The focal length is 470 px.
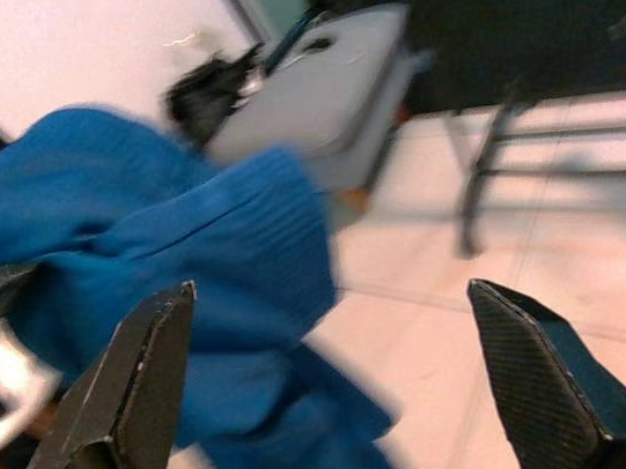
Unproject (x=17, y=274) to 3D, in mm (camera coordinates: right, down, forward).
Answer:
(-103, 14, 159)

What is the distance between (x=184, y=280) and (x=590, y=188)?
1019mm

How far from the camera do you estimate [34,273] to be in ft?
0.533

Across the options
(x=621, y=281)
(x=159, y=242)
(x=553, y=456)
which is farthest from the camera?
(x=621, y=281)

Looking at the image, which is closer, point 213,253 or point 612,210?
point 213,253

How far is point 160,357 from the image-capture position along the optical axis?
0.084 metres

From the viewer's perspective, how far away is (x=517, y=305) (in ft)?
0.311

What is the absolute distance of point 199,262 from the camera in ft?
0.515

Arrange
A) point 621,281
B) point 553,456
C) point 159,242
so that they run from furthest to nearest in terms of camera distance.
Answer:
point 621,281, point 159,242, point 553,456

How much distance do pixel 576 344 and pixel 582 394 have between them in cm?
1.1

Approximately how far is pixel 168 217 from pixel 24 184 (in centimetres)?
5.4

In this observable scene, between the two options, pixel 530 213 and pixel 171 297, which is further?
pixel 530 213

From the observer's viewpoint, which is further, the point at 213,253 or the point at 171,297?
the point at 213,253

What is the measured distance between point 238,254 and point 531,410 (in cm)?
10.1

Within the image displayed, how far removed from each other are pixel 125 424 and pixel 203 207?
95mm

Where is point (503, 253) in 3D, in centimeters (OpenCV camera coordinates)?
(39.0, 3.9, 97.6)

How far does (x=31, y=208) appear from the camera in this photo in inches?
6.16

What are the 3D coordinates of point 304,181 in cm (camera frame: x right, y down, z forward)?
(-0.3, -1.9, 16.9)

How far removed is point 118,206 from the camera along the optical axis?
0.173m

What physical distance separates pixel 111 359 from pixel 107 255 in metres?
0.089

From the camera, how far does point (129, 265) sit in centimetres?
15.5

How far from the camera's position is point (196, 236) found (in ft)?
0.509

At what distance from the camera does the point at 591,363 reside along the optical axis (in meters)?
0.079
